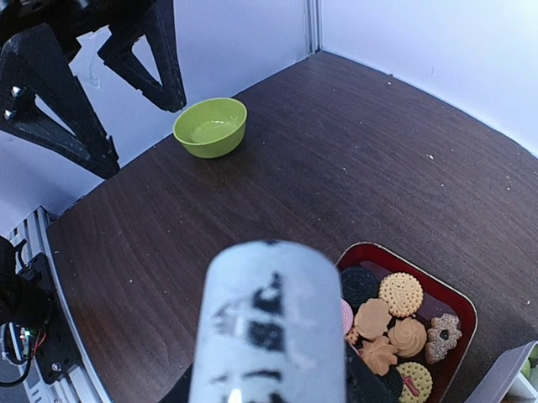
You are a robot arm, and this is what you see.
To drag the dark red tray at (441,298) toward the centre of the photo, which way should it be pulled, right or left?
left
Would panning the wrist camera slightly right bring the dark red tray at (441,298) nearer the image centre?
yes
